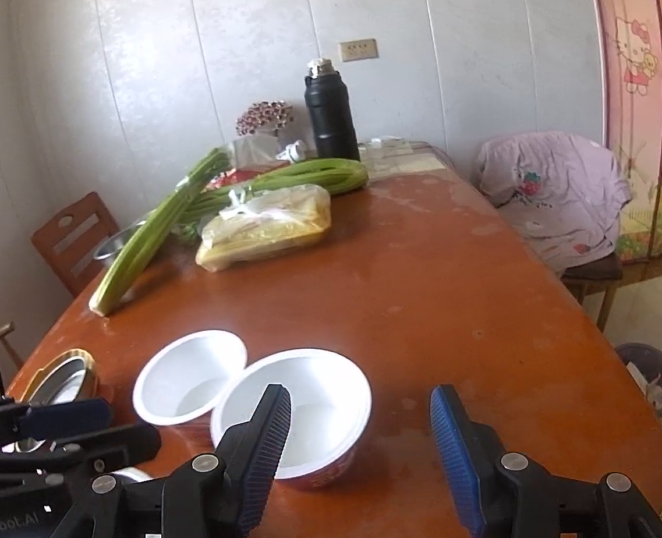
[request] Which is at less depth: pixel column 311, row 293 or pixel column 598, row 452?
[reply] Pixel column 598, row 452
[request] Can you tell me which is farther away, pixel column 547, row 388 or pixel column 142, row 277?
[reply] Pixel column 142, row 277
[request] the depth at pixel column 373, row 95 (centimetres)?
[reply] 114.0 cm
